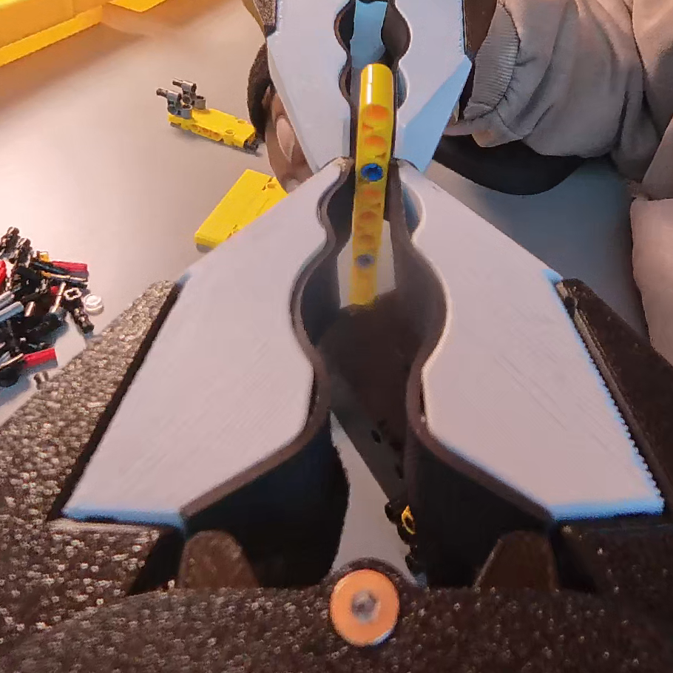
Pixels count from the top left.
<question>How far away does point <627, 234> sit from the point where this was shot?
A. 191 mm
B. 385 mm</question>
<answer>B.</answer>
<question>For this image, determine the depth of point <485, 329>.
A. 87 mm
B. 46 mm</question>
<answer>A.</answer>
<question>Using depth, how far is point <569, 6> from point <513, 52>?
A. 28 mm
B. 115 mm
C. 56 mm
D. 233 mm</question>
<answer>C.</answer>
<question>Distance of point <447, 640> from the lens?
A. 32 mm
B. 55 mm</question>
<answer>B.</answer>
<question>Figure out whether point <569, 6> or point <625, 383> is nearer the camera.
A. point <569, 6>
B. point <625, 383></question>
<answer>B.</answer>
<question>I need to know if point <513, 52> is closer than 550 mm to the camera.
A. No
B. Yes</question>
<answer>B.</answer>
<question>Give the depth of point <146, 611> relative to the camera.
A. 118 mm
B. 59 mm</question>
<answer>B.</answer>
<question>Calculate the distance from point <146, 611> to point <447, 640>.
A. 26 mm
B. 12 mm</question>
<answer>A.</answer>
